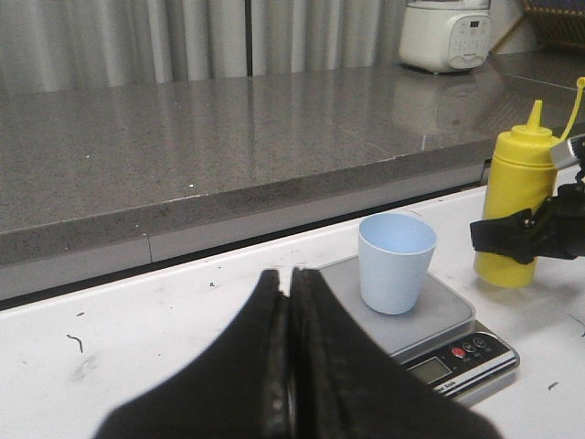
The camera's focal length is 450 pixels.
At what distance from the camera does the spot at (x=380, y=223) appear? 46.5 cm
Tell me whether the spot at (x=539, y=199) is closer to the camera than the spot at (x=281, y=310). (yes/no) no
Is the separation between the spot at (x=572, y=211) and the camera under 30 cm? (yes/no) no
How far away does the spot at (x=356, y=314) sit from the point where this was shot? 45.6 cm
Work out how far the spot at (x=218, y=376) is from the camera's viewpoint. 6.9 cm
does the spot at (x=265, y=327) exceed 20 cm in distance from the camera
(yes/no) no
